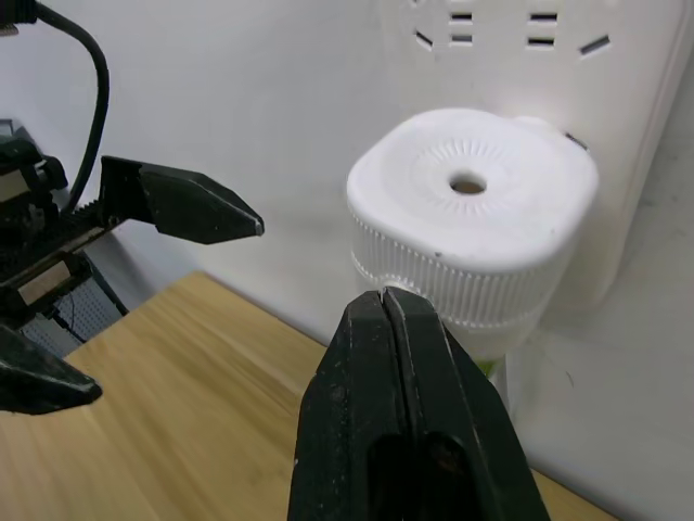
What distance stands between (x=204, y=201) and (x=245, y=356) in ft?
1.028

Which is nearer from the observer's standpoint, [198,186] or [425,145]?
[425,145]

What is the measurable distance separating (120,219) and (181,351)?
0.324m

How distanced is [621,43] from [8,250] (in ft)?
0.674

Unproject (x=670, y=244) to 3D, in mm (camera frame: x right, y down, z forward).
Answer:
(115, -5, 150)

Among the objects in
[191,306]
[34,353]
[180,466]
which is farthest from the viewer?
[191,306]

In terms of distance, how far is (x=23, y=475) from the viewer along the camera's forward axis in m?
0.393

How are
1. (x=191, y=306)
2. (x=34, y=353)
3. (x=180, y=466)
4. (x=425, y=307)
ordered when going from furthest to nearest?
(x=191, y=306) → (x=180, y=466) → (x=34, y=353) → (x=425, y=307)

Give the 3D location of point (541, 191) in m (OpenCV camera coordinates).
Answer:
(0.046, -0.016, 0.100)

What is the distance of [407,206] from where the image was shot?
0.102 meters

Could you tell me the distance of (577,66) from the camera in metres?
0.123

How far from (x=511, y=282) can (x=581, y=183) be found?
33mm

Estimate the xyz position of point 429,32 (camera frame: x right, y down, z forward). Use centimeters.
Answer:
(2.8, -7.8, 14.6)

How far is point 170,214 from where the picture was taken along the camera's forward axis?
0.164 m

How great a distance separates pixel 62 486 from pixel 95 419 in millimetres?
62

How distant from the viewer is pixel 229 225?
15.4 cm

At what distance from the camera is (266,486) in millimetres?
337

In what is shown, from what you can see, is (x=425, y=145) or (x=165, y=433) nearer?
(x=425, y=145)

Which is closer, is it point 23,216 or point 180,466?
point 23,216

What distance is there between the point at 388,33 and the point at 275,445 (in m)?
0.326

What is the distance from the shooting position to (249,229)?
15.1 cm

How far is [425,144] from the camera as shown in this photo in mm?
118

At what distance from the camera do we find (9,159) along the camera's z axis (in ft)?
0.466
